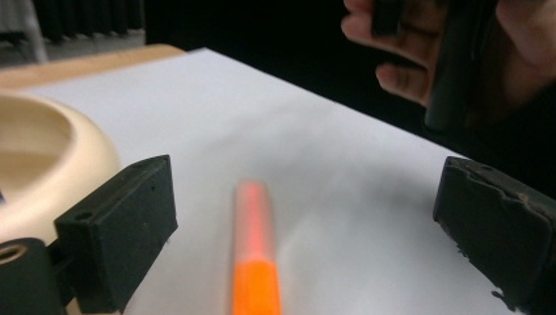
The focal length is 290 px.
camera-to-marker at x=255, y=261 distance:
17.2 centimeters.
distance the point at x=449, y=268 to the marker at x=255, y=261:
15.9 centimeters.
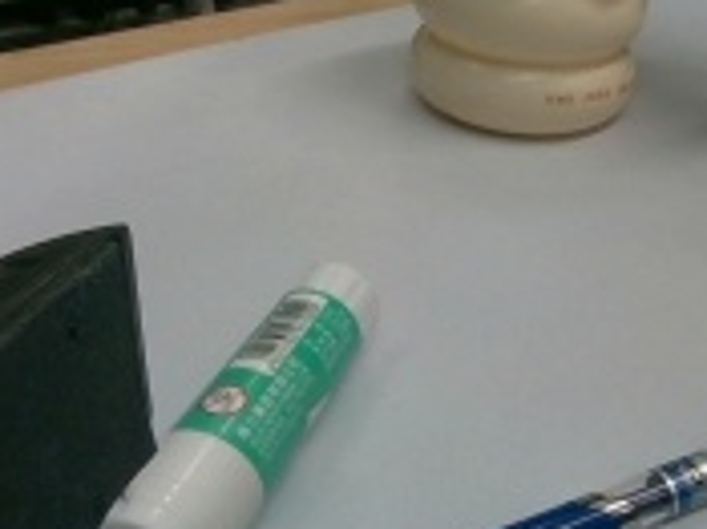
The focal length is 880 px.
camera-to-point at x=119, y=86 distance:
40.9 centimeters.
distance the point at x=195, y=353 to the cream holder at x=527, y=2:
18.7 centimeters.
